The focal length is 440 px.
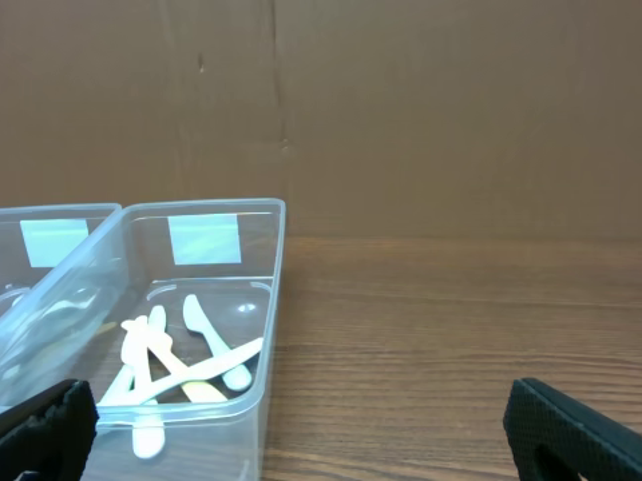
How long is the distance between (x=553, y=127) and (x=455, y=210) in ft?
0.51

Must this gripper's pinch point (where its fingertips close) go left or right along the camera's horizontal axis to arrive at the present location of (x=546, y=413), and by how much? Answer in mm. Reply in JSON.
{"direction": "right", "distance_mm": 48}

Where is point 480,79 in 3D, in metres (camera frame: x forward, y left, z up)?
(0.536, -0.193, 0.196)

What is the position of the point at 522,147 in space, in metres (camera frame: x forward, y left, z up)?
(0.568, -0.256, 0.119)

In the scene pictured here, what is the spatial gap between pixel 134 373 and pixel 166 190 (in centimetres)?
34.3

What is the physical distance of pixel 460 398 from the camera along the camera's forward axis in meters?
0.35

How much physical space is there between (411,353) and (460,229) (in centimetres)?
27.8

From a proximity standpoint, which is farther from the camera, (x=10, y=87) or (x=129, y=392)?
(x=10, y=87)

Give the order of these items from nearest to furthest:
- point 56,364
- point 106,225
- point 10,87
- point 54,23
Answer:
point 56,364
point 106,225
point 54,23
point 10,87

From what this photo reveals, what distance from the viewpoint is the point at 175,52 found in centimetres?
55.1

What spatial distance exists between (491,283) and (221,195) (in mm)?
384

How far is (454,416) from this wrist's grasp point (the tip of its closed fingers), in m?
0.28

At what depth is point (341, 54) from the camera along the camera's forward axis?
1.760 ft

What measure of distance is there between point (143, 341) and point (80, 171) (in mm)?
368

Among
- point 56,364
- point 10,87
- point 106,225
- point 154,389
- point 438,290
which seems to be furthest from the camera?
point 10,87

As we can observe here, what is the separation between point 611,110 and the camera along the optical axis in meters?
0.54

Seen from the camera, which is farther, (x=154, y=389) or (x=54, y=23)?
(x=54, y=23)

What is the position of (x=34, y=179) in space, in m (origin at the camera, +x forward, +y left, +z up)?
(0.652, 0.451, 0.096)

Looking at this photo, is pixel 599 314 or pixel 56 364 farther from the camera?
pixel 599 314

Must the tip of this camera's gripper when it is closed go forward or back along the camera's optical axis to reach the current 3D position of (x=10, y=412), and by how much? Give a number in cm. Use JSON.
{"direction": "back", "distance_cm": 2.3}

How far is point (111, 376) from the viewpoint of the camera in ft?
1.24

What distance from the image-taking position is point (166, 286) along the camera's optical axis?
0.52m

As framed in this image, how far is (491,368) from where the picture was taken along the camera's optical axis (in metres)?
0.38

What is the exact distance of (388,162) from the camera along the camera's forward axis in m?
0.59

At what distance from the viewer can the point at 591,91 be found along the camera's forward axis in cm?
53.2

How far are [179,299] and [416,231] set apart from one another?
34.0 centimetres

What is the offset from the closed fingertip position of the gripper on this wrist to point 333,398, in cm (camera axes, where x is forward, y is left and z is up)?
(25.5, -1.6, -9.3)
